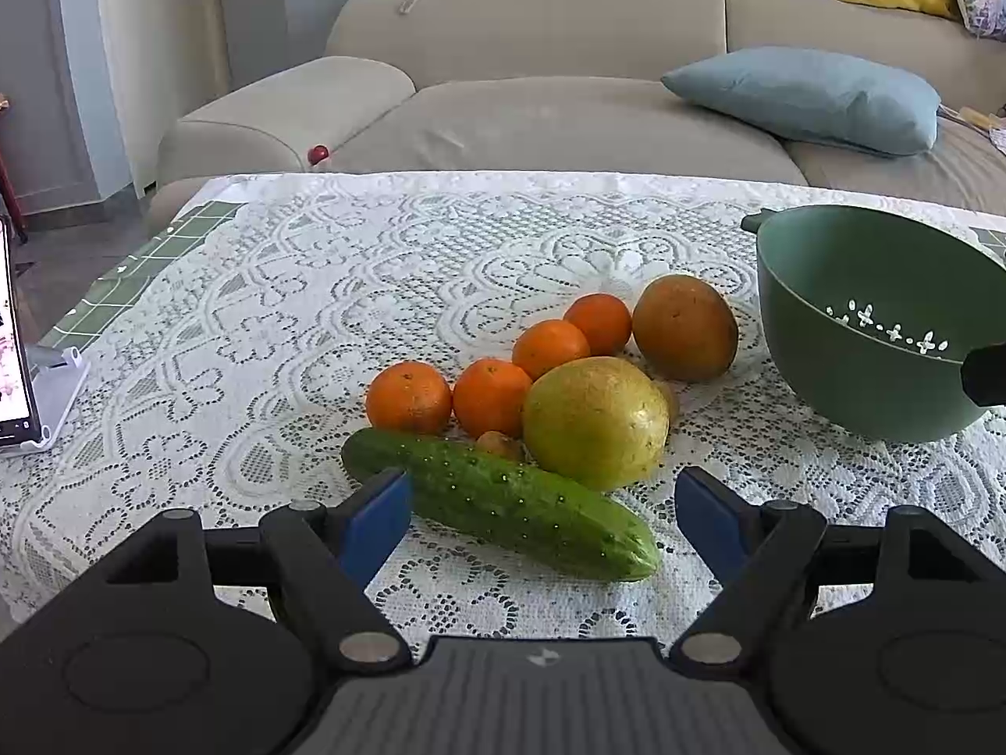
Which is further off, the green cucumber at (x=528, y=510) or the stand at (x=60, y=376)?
stand
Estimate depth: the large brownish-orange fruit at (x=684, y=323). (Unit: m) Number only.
0.33
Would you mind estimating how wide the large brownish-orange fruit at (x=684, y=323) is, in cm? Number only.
6
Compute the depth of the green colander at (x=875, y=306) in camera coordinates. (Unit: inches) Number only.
16
